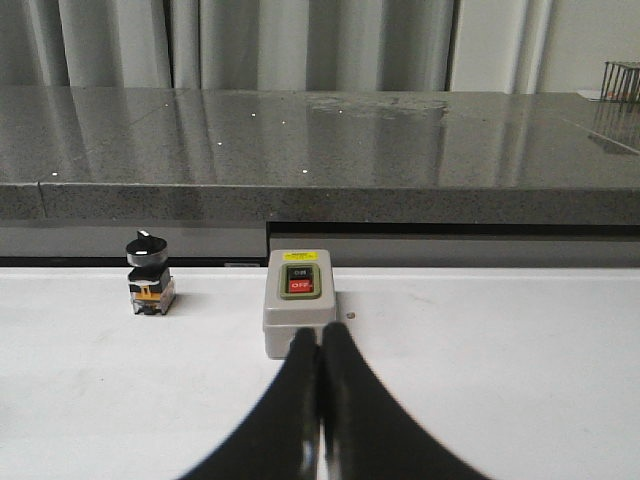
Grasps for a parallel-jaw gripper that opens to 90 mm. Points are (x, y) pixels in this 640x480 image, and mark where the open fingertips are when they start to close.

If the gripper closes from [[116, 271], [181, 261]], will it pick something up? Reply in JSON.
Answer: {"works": true}

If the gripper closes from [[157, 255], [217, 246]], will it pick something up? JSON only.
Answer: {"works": false, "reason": "finger_hits_object"}

